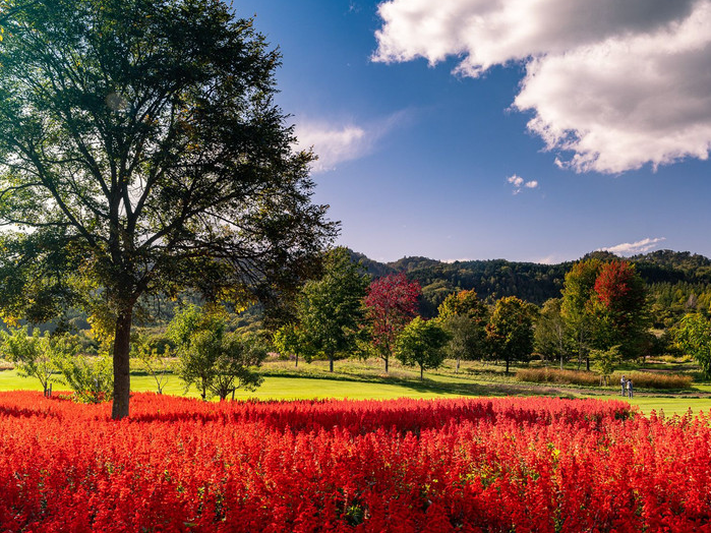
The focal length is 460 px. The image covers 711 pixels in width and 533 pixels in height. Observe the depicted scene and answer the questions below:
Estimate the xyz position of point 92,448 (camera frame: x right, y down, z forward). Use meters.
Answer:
(-3.97, 2.80, 7.50)

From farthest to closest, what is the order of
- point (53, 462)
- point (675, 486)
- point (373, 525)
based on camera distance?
point (53, 462) > point (675, 486) > point (373, 525)

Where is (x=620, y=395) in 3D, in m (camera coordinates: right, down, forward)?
(18.41, 8.92, 29.71)

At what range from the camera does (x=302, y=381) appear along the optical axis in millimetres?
35872

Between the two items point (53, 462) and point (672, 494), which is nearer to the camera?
point (672, 494)

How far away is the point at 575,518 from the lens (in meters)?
3.98

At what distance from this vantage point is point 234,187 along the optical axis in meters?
15.6

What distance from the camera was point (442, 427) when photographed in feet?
31.7

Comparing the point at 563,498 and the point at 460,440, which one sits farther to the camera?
the point at 460,440

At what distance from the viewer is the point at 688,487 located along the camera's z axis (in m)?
4.67

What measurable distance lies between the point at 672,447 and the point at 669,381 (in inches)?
1419

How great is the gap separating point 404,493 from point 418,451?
217cm

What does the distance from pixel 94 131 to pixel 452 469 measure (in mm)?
15058

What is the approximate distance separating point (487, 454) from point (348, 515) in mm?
2654

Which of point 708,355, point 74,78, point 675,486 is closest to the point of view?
point 675,486

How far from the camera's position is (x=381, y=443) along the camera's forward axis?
7645mm

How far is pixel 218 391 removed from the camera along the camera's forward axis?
68.1 feet

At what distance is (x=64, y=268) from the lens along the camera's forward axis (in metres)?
15.2

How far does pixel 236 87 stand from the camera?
1615cm

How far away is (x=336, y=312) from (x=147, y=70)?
32.9 meters

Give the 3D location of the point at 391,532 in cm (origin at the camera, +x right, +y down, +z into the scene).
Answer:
(31, 227, 381)

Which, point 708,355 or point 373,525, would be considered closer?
point 373,525

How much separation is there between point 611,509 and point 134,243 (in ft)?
47.5
